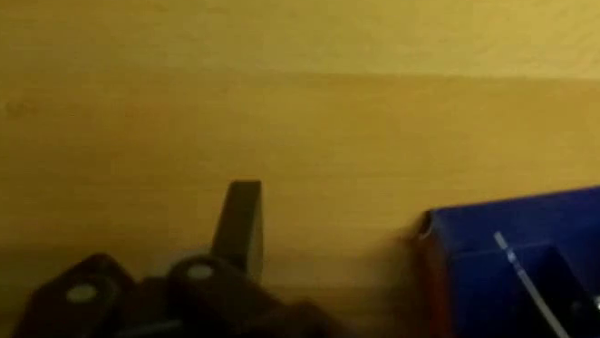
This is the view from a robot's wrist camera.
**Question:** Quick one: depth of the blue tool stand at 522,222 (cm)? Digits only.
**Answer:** 26.5

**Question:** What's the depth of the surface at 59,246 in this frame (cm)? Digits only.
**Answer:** 26.8

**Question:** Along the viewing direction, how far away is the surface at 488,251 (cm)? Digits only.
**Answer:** 25.5

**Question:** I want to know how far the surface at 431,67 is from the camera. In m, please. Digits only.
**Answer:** 0.238

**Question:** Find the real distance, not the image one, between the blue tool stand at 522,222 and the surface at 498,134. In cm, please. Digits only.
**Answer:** 3.9

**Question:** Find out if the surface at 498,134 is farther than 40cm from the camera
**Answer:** no

